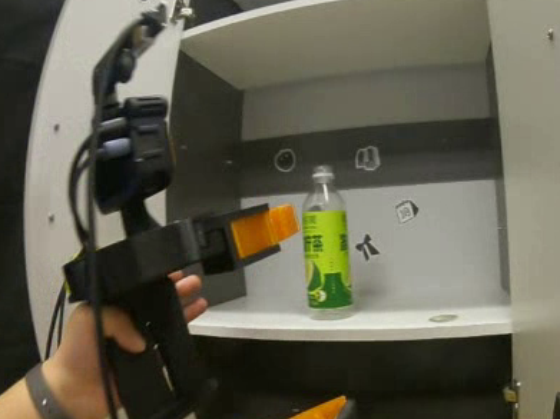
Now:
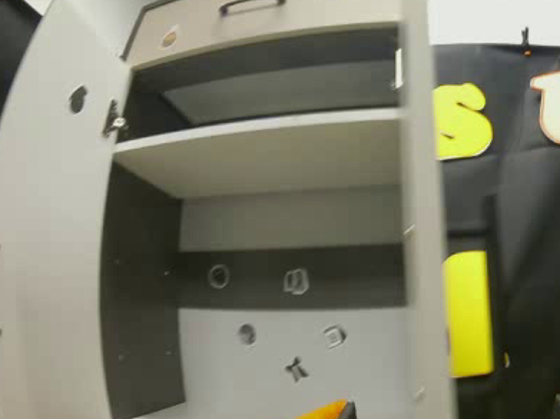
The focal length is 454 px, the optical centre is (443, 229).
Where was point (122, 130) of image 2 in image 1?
[189, 18]
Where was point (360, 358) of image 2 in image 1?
[432, 232]
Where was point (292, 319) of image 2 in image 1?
[363, 197]
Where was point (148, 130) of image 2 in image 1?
[217, 16]
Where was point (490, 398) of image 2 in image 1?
hidden
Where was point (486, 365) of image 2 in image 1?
hidden
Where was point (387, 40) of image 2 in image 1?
out of view
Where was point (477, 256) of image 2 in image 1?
hidden
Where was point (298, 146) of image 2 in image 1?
[379, 19]
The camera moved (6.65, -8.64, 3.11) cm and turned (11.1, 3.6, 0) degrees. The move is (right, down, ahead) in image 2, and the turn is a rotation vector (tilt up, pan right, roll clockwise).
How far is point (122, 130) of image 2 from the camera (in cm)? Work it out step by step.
Match in image 1: (189, 18)
Lens distortion: too large to triangulate
Depth by eye ~ 55.8 cm
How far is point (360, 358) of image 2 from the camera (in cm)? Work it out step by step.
Match in image 1: (432, 232)
Lens distortion: too large to triangulate
Depth by eye ~ 70.8 cm
